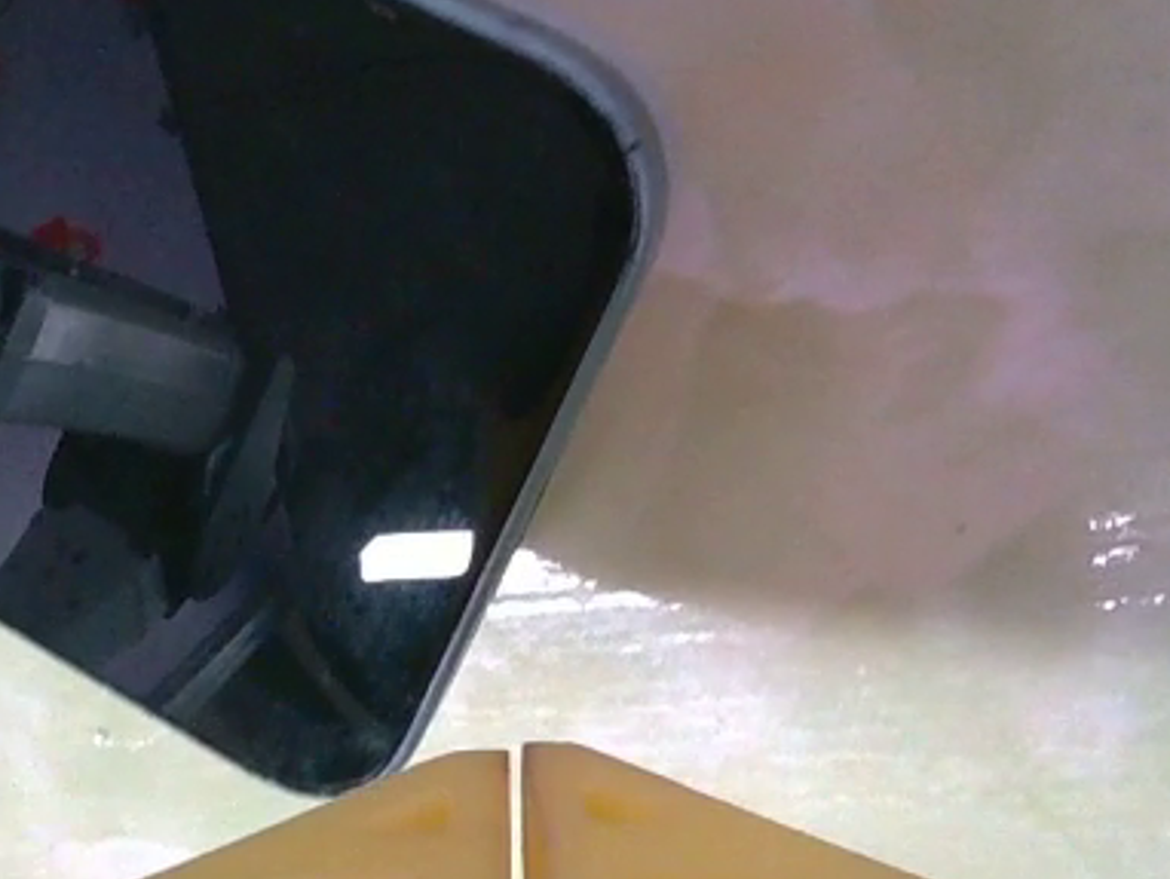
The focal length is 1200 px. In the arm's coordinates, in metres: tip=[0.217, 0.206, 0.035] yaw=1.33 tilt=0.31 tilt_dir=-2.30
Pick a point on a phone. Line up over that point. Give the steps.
Phone: pixel (124, 212)
Where the gripper would land: (582, 646)
Gap right in the image ≈ -0.038 m
Gap up in the image ≈ 0.043 m
Image right, in the arm's axes = (cos(yaw), sin(yaw)) = (cos(1.33), sin(1.33)) = (0.238, 0.971)
Image up, in the arm's axes = (-sin(yaw), cos(yaw)) = (-0.971, 0.238)
Move = gap right * image right + gap up * image up = -0.038 * (0.238, 0.971) + 0.043 * (-0.971, 0.238) = (-0.051, -0.027) m
Goal = tip + move = (0.217, 0.206) + (-0.051, -0.027) = (0.166, 0.179) m
Length of the move = sqrt((-0.051)^2 + (-0.027)^2) = 0.058 m
Already lined up (within 0.02 m)? 0.058 >= 0.02, so no
